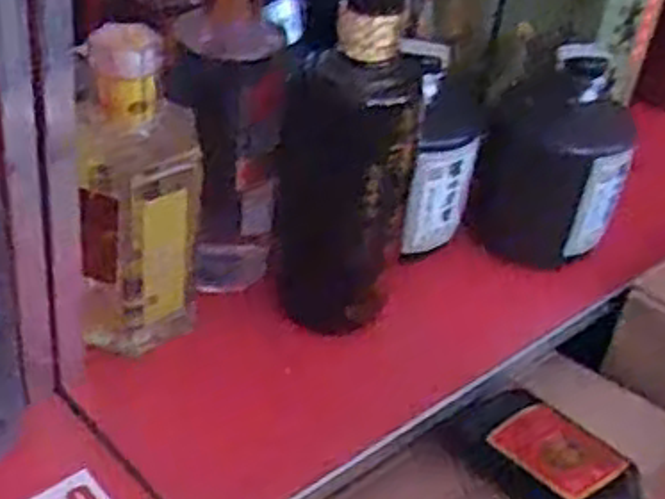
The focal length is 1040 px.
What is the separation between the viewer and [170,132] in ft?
1.933

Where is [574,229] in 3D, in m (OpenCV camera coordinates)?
(0.171, -0.015, 0.748)

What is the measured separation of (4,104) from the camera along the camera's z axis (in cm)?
48.6

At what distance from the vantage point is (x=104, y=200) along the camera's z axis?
0.583 m

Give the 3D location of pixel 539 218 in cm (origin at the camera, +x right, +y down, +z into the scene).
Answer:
(14.8, -2.2, 75.9)

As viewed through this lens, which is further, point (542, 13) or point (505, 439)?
point (542, 13)

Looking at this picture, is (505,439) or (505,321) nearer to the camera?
(505,439)

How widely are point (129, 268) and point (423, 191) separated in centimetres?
20.9

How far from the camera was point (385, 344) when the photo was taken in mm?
813

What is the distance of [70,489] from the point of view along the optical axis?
0.557 meters

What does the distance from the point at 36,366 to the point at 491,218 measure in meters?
0.358

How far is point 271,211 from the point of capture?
0.655m

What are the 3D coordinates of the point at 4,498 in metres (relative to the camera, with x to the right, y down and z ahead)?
(-0.180, 0.136, 0.563)

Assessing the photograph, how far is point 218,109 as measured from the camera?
0.637 metres

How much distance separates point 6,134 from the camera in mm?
495

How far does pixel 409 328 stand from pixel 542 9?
257mm

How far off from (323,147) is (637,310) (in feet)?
0.884

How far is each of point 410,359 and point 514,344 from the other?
0.080 meters

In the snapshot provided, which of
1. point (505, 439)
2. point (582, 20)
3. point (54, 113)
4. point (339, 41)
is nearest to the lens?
point (54, 113)

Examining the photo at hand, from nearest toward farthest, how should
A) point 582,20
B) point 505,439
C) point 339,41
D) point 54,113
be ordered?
point 54,113 < point 339,41 < point 505,439 < point 582,20

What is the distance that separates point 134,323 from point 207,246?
79 millimetres

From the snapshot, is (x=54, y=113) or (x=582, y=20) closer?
(x=54, y=113)

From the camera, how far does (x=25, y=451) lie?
57.0cm
